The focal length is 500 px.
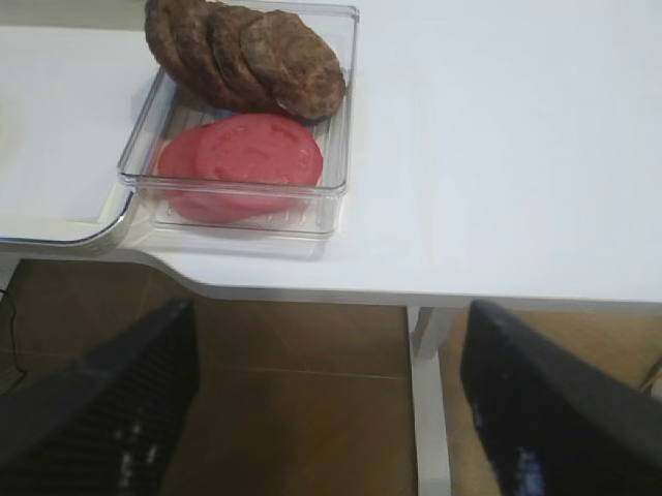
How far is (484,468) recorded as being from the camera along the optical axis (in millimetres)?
1057

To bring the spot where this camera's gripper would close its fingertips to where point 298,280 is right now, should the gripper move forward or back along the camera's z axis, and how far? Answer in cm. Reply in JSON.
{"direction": "forward", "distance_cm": 18.5}

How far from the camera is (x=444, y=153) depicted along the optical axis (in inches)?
14.75

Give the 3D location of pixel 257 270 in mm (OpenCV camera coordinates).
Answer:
(-47, 23, 311)

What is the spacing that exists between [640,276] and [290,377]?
0.956 m

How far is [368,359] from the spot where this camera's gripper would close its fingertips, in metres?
1.114

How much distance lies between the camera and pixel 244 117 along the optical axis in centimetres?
34.6

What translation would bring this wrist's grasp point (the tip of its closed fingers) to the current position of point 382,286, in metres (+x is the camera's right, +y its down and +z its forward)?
(0.030, 0.008, 0.184)

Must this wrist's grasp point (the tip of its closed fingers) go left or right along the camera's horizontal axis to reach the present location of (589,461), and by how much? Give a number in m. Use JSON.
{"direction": "right", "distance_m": 0.035}

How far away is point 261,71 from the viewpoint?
0.339m

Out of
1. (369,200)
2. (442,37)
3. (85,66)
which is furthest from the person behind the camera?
(442,37)

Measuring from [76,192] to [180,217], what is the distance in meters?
0.078

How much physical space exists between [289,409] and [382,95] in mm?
893

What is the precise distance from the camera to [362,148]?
376 mm

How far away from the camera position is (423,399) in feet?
3.692

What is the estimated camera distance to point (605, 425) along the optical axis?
0.066 metres

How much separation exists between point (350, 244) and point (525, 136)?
0.558ft

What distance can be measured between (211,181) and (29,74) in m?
0.235

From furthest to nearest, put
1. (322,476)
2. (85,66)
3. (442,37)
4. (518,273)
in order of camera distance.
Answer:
(322,476), (442,37), (85,66), (518,273)

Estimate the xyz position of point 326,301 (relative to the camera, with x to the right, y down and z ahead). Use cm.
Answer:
(-0.5, 4.3, 31.4)

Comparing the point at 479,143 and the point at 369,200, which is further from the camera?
the point at 479,143

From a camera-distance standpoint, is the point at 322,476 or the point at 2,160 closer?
the point at 2,160

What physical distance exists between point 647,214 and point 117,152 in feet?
1.214

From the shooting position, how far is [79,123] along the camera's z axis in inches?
14.91

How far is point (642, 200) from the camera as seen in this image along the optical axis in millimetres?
353

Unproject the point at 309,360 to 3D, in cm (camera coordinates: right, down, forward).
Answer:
(-5.7, 30.3, 119.7)

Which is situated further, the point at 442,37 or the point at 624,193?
the point at 442,37
